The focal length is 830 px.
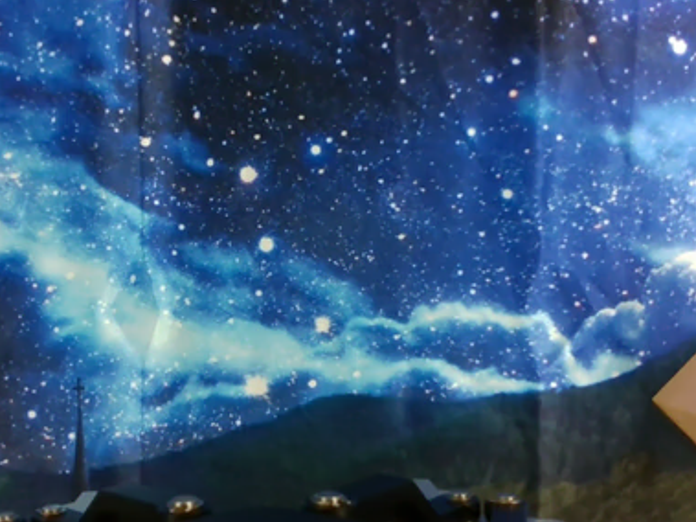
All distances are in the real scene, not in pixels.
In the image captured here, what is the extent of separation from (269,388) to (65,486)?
122 mm

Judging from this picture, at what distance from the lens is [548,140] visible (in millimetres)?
462

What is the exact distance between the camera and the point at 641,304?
1.534ft

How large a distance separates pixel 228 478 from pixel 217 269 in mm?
113

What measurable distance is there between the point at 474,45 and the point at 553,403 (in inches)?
7.77

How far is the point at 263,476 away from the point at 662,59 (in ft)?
1.017

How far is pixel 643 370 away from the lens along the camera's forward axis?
46.8 centimetres

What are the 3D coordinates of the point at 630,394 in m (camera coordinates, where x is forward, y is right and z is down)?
(0.467, 0.152, 0.072)

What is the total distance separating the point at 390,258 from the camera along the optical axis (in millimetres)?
452

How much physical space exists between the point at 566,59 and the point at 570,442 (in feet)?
0.675

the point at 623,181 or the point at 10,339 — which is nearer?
the point at 10,339

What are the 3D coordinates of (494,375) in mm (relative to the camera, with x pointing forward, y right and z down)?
(459, 79, 62)

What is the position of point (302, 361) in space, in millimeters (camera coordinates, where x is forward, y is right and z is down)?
(447, -25, 54)

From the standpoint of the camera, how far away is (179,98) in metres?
0.439

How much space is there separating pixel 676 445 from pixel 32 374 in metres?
0.350

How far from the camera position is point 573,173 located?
46.3cm

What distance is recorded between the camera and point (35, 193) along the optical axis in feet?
1.411

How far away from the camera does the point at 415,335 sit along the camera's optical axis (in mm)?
454

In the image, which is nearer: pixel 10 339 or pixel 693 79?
pixel 10 339

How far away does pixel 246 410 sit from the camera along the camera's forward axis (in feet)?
1.456

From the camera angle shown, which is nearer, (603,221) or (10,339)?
(10,339)
